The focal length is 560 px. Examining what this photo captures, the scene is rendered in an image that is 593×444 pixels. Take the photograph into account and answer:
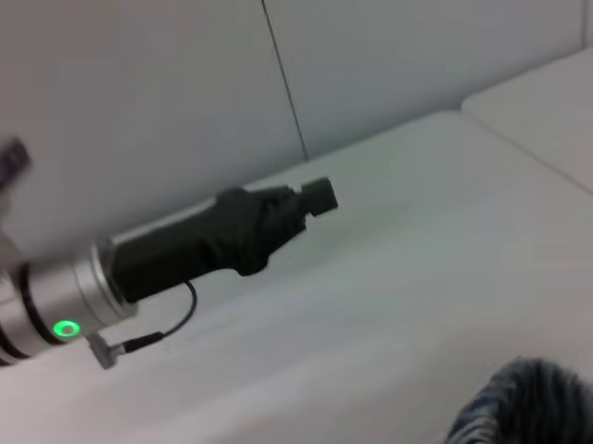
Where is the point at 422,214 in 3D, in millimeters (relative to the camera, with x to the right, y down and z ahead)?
(119, -9, 555)

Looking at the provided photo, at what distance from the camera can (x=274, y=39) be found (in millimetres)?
626

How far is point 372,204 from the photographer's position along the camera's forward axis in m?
0.588

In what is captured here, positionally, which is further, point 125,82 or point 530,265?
point 125,82

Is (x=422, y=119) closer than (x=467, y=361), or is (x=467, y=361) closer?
(x=467, y=361)

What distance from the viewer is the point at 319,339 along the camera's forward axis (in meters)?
0.459

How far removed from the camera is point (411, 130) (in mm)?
686

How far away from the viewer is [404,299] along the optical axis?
47.1 cm

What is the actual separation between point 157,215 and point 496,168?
1.307 feet

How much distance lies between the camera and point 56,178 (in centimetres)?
63.8

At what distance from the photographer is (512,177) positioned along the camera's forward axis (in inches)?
22.23

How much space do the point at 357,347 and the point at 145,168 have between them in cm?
35.8

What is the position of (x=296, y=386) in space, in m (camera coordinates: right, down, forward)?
(-0.005, 0.124, 0.428)

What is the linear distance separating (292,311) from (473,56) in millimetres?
418

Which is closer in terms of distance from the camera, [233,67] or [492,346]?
[492,346]

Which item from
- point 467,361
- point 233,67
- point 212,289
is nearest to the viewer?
point 467,361

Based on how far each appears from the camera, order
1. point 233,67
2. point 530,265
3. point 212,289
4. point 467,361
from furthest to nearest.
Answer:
point 233,67 → point 212,289 → point 530,265 → point 467,361

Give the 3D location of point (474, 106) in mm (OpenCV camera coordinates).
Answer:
(211, -143, 692)

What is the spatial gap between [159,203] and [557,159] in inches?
17.77

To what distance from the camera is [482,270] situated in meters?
0.476

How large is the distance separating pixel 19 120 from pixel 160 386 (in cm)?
32.6

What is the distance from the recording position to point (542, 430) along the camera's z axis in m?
0.349

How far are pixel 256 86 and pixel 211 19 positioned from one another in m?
0.089
